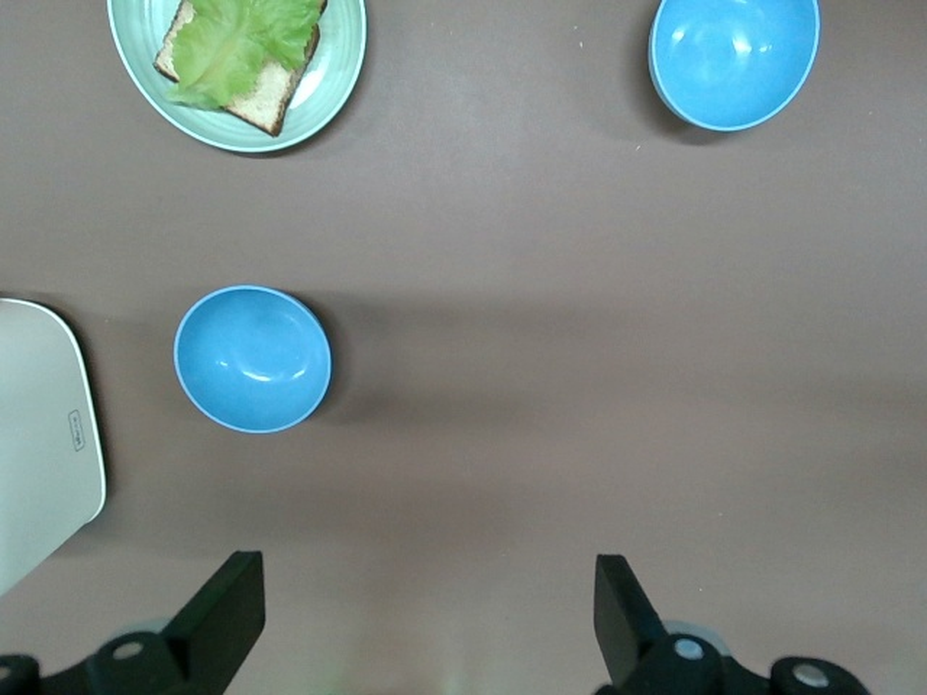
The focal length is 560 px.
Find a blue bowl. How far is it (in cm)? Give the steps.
Position in the image: (252, 354)
Edge pixels: (174, 359), (330, 359)
Size in the image = 330 - 174 = 156 px
Physical size ~ 13.7 cm
Depth = focal length * physical size / size in the image = 560 * 13.7 / 156 = 49.2 cm
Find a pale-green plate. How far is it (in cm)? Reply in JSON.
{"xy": [139, 22], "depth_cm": 45.6}
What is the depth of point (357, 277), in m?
0.527
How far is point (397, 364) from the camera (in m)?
0.554
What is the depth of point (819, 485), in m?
0.615
